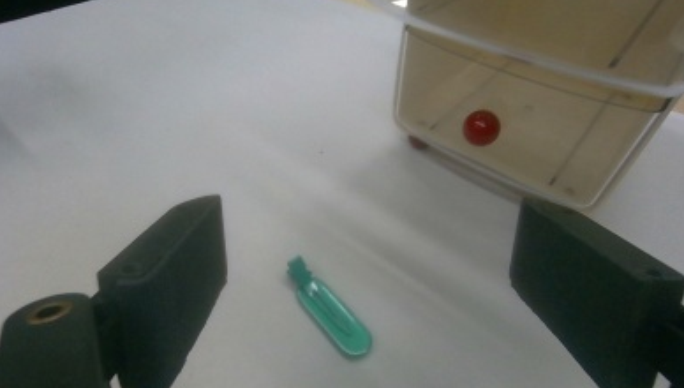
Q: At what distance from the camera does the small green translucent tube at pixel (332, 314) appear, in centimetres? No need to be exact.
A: about 18 centimetres
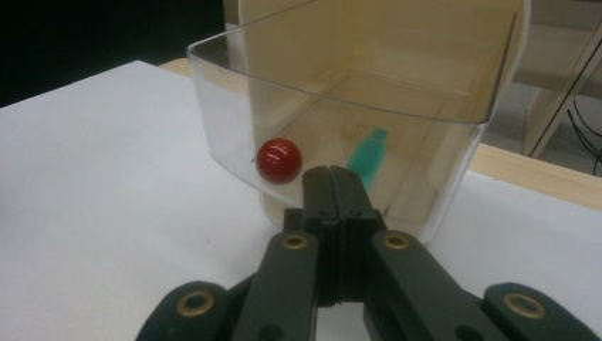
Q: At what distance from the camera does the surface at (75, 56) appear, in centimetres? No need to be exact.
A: about 86 centimetres
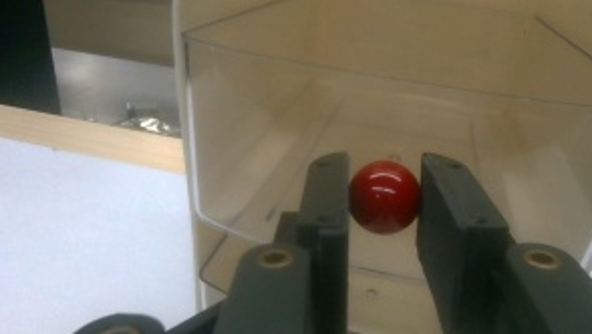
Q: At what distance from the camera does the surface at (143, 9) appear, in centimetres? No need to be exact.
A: about 159 centimetres
